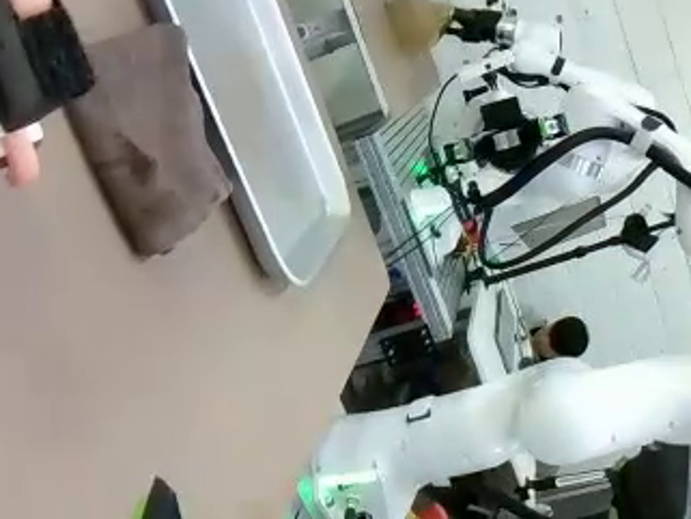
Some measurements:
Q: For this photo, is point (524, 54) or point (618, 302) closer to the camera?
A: Point (524, 54).
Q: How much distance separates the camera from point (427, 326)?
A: Roughly 2.22 metres.
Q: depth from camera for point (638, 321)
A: Roughly 4.00 metres.
